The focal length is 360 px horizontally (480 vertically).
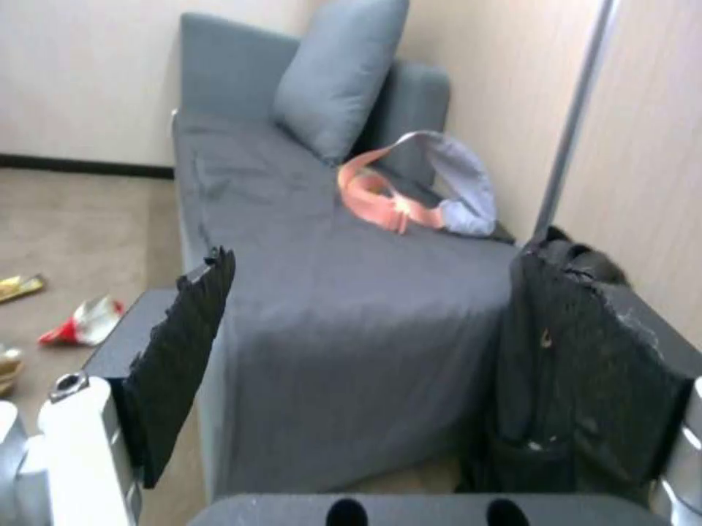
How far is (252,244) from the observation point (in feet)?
1.96

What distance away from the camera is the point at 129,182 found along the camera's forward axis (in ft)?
5.38

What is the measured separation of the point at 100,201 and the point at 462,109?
4.605 ft

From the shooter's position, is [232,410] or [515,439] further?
[515,439]

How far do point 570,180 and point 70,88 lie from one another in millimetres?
1862

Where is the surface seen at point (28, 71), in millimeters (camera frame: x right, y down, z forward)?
(-1291, -581, 1408)

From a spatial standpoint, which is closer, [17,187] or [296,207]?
[296,207]

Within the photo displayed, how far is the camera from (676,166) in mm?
631

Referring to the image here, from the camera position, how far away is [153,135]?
168.1 centimetres

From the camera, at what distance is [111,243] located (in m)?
1.20

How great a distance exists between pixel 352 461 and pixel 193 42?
151.0cm

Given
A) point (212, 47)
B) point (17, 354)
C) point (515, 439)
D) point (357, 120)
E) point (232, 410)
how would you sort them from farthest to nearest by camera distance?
1. point (212, 47)
2. point (357, 120)
3. point (17, 354)
4. point (515, 439)
5. point (232, 410)

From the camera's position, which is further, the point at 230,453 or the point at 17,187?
the point at 17,187

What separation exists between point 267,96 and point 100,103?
2.357ft

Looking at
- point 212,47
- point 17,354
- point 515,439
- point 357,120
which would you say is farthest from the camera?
point 212,47

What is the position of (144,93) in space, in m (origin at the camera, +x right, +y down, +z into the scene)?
(-0.947, -0.589, 1.606)

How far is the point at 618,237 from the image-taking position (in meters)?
0.72

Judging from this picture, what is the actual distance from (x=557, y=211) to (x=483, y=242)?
181mm

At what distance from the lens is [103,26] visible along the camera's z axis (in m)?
1.46

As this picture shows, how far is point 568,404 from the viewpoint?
53.4 centimetres

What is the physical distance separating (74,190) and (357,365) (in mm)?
1523

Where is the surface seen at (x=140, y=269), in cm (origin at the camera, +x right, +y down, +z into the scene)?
(-66.8, 0.9, 111.3)

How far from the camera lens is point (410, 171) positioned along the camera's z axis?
46.52 inches
